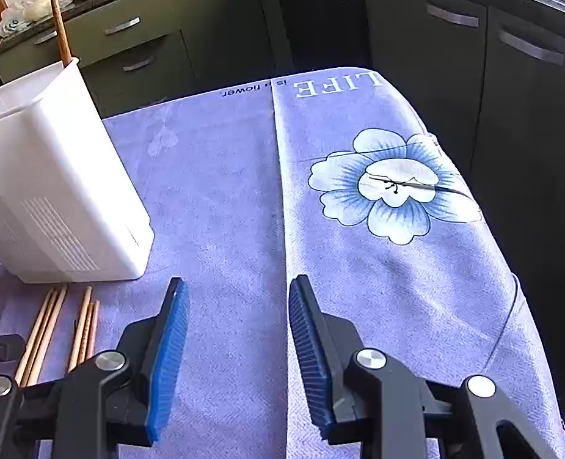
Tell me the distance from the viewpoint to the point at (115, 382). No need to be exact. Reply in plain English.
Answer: Roughly 7 cm from the viewpoint.
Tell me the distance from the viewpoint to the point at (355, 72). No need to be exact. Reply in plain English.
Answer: Roughly 44 cm from the viewpoint.
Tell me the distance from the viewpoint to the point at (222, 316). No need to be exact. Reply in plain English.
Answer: Roughly 24 cm from the viewpoint.
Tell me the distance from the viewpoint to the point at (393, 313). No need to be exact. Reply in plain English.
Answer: Roughly 22 cm from the viewpoint.
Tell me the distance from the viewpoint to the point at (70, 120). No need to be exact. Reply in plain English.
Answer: Roughly 18 cm from the viewpoint.
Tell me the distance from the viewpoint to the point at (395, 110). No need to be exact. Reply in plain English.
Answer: Roughly 36 cm from the viewpoint.
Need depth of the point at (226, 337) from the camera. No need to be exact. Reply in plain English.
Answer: It's about 23 cm away.
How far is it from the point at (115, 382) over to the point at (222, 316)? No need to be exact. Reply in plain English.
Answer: Roughly 17 cm.
